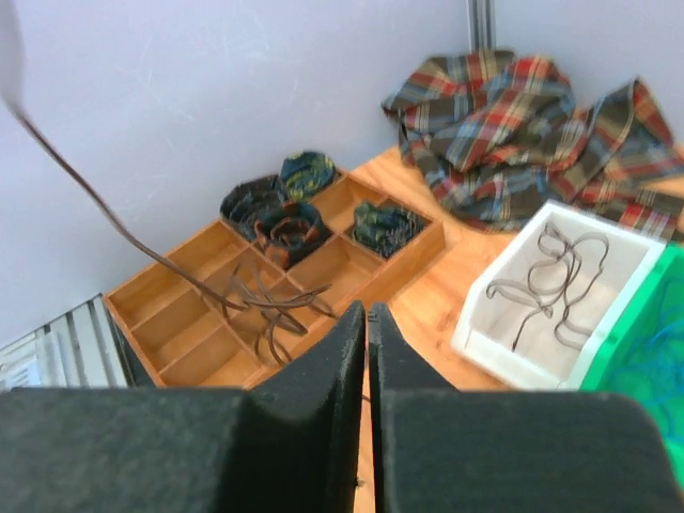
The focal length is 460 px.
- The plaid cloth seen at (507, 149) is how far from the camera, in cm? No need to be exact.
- about 63 cm
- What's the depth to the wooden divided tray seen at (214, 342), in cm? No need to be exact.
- about 50 cm
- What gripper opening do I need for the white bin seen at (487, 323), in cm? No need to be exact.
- about 12 cm
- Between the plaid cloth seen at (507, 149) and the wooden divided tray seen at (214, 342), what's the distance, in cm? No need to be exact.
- about 44 cm
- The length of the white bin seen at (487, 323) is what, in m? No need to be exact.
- about 0.19 m
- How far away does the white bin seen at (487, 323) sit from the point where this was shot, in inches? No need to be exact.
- about 18 in
